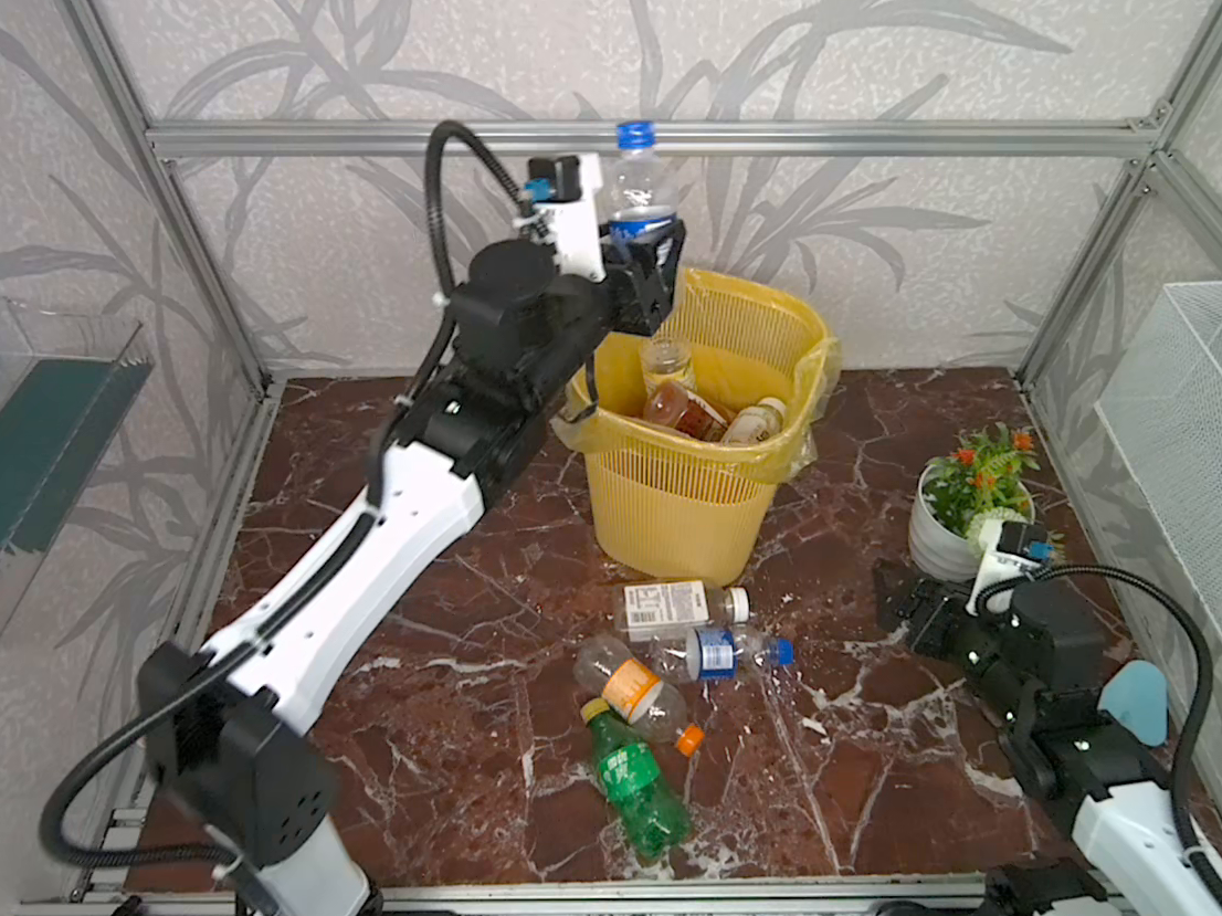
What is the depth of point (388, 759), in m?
0.87
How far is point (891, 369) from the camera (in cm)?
125.2
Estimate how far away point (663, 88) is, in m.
0.94
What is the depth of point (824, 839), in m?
0.82
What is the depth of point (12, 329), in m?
0.78
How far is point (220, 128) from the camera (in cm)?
94.8
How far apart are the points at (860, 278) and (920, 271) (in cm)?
8.4
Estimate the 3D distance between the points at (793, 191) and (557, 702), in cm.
69.7
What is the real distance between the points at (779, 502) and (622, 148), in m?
0.58
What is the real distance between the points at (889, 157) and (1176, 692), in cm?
72.8
